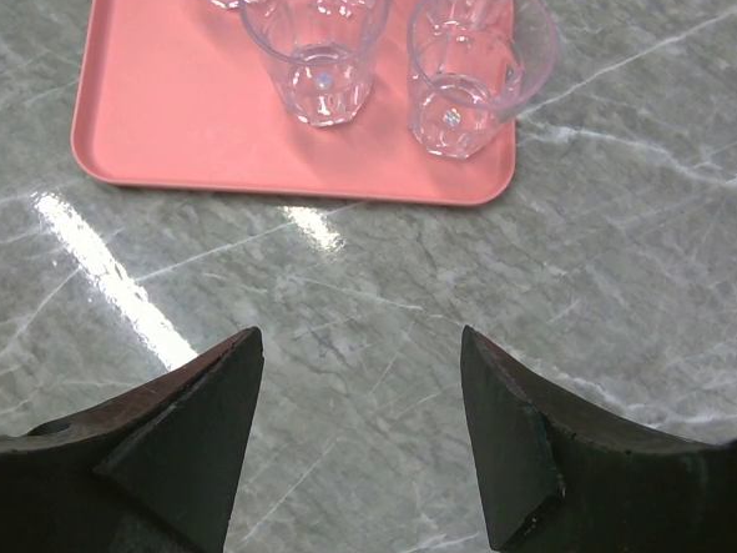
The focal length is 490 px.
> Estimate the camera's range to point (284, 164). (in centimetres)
The depth is 34.8 centimetres.
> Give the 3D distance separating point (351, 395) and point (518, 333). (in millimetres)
Just about 121 millimetres.
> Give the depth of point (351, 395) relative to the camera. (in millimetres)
It's about 326 millimetres away.
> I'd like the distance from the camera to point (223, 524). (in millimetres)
Its depth is about 114 millimetres.
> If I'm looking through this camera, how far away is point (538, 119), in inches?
Around 14.3 inches.
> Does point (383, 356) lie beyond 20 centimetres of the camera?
Yep
